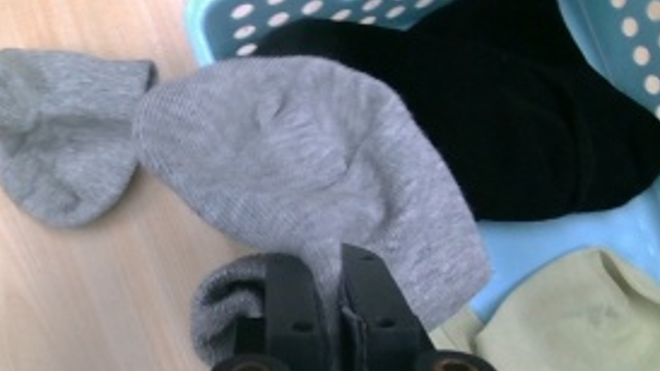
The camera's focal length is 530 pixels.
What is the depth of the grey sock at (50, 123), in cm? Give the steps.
Physical span ≈ 8.0 cm
Edges: (39, 218), (60, 51)
Span in the image = √((60 - 39)² + (218 - 51)²) = 168 px
Depth = focal length · physical span / span in the image = 530 · 8.0 / 168 = 25.2 cm
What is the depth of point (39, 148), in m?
0.254
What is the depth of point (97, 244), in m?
0.266
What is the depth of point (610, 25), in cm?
25.6
